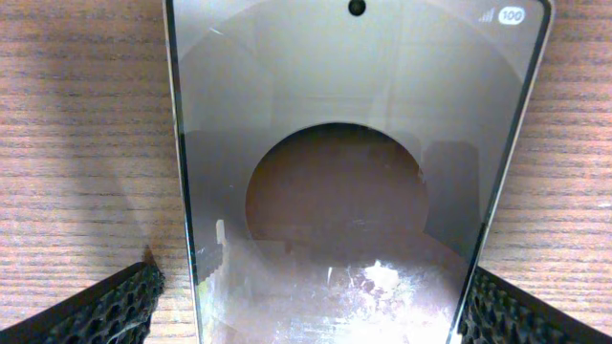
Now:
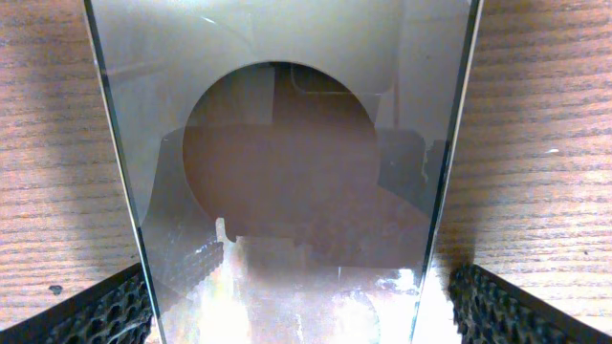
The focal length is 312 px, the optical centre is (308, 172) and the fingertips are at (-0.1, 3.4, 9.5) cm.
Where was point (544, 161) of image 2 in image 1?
[595, 213]
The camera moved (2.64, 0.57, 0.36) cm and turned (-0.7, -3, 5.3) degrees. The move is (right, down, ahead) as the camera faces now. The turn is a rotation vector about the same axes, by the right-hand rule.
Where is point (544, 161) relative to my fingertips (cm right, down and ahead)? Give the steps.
In image 1: (595, 213)
Lens distortion: small
Corrected for the turn = (595, 213) rotated by (0.7, 3, -5.3) degrees = (629, 182)
Shift in x = 629 - 544 = 85 px
Pixels from centre = 629 - 308 = 321 px
Depth = (focal length * move right - pixels from centre * move ahead) / shift = (312 * 2.64 - 321 * 0.36) / 85 = (823.68 - 115.56) / 85 = 708.12 / 85 = 8.3 cm
Right of the camera = (x - centre x) * depth / focal length = (544 - 308) * 8.3 / 312 = 6.3 cm
Down from the camera = (y - centre y) * depth / focal length = (161 - 172) * 8.3 / 312 = -0.3 cm
Offset = (right, down, depth) - fingertips = (6.3, -0.3, 8.3) - (-0.1, 3.4, 9.5) = (6.4, -3.7, -1.2) cm
Is that point where the fingertips would close? no
